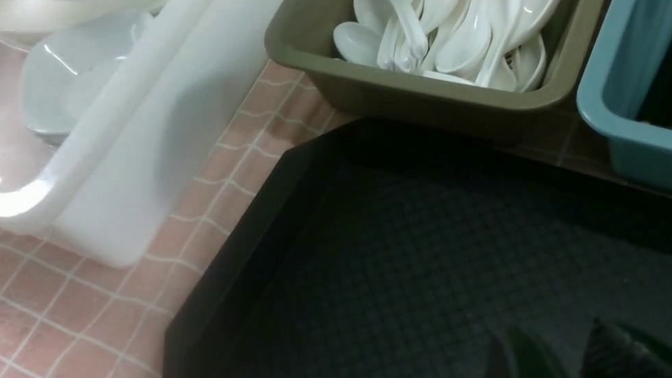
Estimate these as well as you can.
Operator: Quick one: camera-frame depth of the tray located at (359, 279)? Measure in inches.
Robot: Looks like 17.9 inches.
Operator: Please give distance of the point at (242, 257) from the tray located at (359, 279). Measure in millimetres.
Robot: 88 millimetres or so.
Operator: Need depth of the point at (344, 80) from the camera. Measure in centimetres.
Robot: Roughly 44.7 centimetres from the viewpoint.
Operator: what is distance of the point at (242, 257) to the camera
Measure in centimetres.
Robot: I'd estimate 46.1 centimetres.
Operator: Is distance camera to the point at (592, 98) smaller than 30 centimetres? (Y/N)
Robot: N
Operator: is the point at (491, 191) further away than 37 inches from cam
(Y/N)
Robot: N
